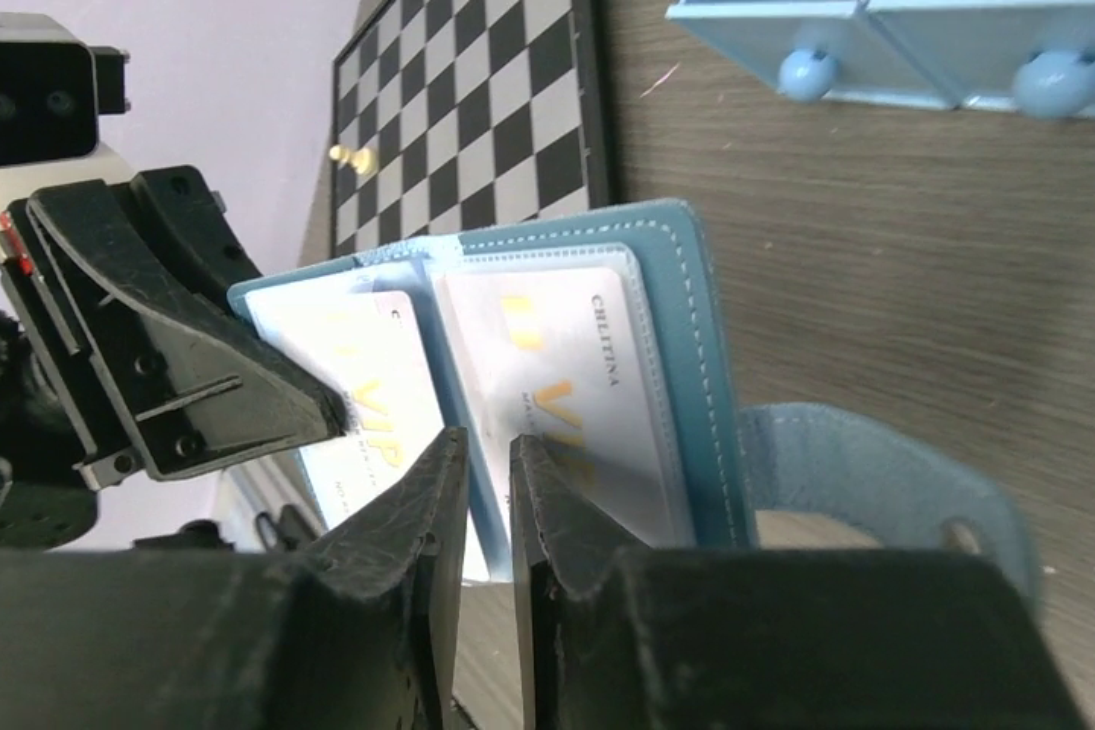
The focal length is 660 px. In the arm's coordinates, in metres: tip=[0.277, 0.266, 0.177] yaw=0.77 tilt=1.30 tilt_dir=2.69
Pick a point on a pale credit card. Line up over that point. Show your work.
Pale credit card: pixel (543, 345)
Going straight down, the gripper lands at: (826, 478)
Error right in the image ≈ 0.021 m (measured parallel to the ground, though from here the point appears left of the landing spot)
Error up in the image ≈ 0.017 m
Image right, in the arm's axes = (cos(yaw), sin(yaw)) = (cos(0.77), sin(0.77)) = (0.718, 0.696)
Image up, in the arm's axes = (-sin(yaw), cos(yaw)) = (-0.696, 0.718)
Move = error right × image right + error up × image up = 0.021 × (0.718, 0.696) + 0.017 × (-0.696, 0.718) = (0.003, 0.027) m
Target = tip + move = (0.277, 0.266) + (0.003, 0.027) = (0.280, 0.293) m
Distance to move = √(0.003² + 0.027²) = 0.027 m
Lined up before moving (within 0.02 m)? 0.027 ≥ 0.02, so no
